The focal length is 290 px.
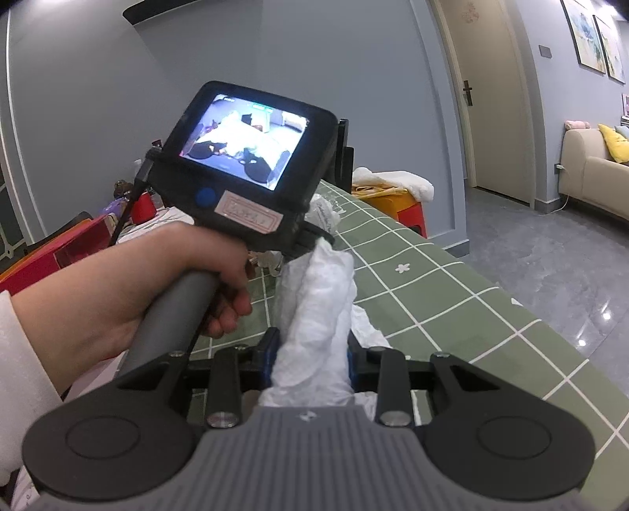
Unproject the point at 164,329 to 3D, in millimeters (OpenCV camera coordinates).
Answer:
(-64, 29, 116)

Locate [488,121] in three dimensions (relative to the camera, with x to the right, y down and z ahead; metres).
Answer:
(1.533, -1.232, 1.977)

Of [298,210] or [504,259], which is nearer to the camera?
[298,210]

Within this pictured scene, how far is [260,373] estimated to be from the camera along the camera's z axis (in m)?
0.09

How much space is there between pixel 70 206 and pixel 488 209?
8.848 ft

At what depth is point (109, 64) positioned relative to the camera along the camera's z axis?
78.7 cm

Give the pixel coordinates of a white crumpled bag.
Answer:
(319,315)

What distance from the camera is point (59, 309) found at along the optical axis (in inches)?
3.49

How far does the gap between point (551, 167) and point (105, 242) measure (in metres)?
2.53

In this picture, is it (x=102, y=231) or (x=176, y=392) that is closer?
(x=176, y=392)

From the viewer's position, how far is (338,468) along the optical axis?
0.141ft

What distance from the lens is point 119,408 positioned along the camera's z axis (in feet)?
0.17

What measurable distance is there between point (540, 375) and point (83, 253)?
362mm

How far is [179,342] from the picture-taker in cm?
11.9

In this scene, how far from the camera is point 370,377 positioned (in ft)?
0.28

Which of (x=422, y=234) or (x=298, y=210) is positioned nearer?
(x=298, y=210)

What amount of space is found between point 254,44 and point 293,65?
188 mm

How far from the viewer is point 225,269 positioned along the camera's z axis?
5.38 inches
